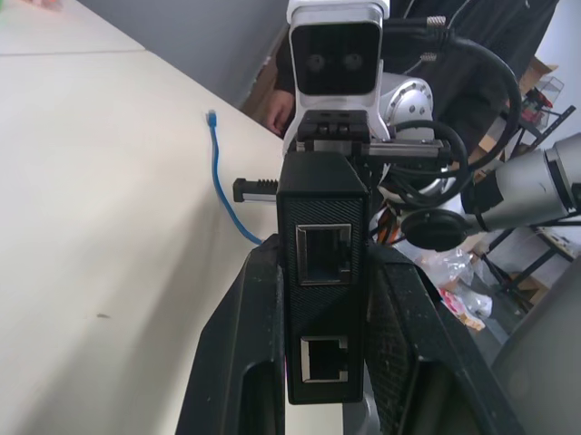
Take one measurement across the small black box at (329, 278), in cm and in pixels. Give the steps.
True size ~ 1.8 cm
Edge pixels: (284, 278), (364, 278)
Size in pixels = 364 - 284 = 80 px
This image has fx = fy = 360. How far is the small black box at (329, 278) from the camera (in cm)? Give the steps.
Distance from the camera = focal length * true size / size in pixels = 360 * 1.8 / 80 = 8.1 cm
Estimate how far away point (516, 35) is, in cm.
78.9
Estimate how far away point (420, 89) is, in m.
0.293
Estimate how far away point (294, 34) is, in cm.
16.7
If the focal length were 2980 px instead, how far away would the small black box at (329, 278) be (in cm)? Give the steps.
Distance from the camera = focal length * true size / size in pixels = 2980 * 1.8 / 80 = 67.0 cm
